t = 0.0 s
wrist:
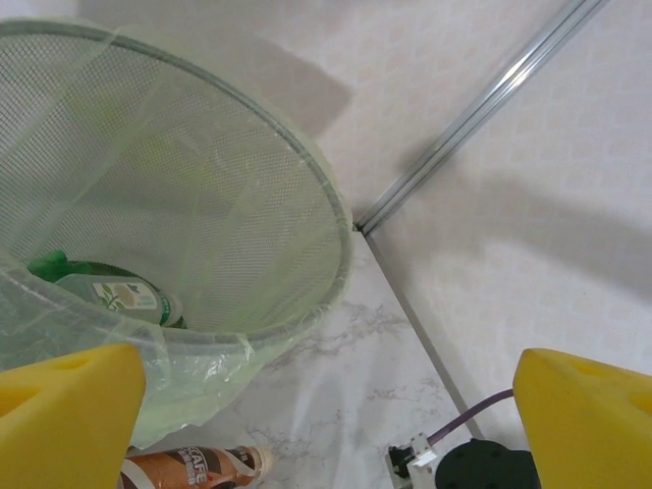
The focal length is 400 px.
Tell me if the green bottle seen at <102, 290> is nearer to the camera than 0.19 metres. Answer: no
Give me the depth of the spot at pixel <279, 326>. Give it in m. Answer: 0.213 metres
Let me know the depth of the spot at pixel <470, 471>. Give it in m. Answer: 0.267 metres
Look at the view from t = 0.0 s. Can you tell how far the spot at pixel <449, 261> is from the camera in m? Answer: 0.806 metres
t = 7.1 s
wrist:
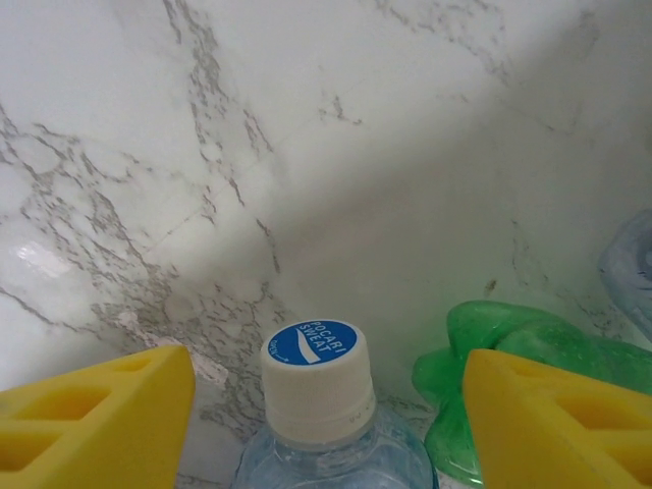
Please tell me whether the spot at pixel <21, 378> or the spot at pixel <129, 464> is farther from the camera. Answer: the spot at pixel <21, 378>
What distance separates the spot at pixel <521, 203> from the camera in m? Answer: 0.155 metres
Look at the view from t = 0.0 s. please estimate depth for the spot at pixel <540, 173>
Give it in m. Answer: 0.683 metres
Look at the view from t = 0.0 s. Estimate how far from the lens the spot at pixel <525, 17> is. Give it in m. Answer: 0.621 metres
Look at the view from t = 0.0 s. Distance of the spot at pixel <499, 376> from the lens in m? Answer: 0.720 metres
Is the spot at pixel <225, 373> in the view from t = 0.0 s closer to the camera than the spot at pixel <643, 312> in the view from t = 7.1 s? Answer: no
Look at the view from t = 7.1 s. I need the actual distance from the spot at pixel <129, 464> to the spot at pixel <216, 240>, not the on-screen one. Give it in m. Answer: 0.073 metres
